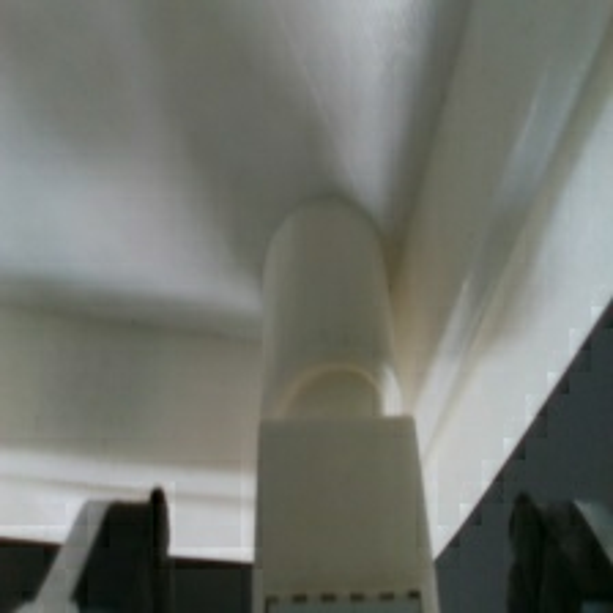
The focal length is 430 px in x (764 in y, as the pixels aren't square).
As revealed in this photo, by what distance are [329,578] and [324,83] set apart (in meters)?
0.057

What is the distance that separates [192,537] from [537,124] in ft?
0.347

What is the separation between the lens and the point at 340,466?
8.1cm

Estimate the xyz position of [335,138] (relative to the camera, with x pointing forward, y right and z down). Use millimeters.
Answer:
(100, 6, -21)

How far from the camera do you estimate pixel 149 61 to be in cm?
9.0

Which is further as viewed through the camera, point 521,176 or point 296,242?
point 296,242

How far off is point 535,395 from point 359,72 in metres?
0.057

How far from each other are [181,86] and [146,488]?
5.9cm

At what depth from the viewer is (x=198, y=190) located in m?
0.105

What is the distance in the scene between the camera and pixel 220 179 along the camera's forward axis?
104mm

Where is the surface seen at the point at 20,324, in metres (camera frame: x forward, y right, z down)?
(0.116, -0.077, 0.003)

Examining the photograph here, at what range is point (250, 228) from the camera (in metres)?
0.111

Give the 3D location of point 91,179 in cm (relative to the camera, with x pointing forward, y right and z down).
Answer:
(10.3, -5.2, -1.6)

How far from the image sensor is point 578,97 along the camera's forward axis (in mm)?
65

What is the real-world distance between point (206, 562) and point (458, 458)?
137mm

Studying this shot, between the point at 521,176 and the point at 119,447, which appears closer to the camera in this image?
the point at 521,176

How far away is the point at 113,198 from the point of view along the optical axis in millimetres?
105

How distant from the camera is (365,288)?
4.01 inches

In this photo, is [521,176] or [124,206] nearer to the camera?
[521,176]

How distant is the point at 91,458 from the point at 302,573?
6.3 centimetres

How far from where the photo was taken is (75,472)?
10.9 centimetres
